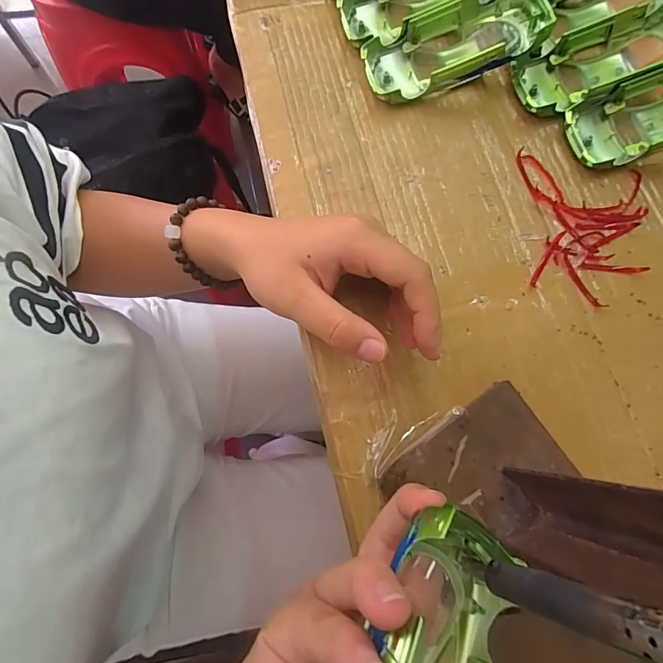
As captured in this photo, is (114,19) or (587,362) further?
(114,19)

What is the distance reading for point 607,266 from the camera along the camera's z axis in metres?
0.28

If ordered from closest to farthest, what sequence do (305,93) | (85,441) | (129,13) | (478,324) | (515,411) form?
(85,441) < (515,411) < (478,324) < (305,93) < (129,13)

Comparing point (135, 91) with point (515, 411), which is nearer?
point (515, 411)

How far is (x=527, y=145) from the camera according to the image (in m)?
0.30

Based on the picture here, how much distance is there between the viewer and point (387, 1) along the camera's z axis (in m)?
0.32

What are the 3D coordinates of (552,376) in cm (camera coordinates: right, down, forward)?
(13.9, 2.7, 26.6)

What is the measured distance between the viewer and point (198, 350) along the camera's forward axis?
0.44 metres

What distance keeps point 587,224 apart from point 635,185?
0.176 ft

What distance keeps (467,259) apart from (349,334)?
130 millimetres

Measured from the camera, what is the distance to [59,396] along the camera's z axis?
0.20 m

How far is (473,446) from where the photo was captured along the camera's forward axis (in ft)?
0.79

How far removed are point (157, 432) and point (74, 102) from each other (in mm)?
540

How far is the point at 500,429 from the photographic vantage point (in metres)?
0.24

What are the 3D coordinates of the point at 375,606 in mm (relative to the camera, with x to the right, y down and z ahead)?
(13, 84, 132)

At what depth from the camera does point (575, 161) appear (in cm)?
30.4

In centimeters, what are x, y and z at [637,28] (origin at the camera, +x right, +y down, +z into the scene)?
(23.3, -23.2, 30.7)

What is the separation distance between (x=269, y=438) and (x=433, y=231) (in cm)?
58.2

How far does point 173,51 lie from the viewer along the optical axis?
0.79 m

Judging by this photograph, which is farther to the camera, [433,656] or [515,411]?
[515,411]

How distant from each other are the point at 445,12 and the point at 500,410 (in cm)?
28.7

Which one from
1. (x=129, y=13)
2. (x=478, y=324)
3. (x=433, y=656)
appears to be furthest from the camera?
(x=129, y=13)

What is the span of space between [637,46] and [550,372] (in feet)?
0.94
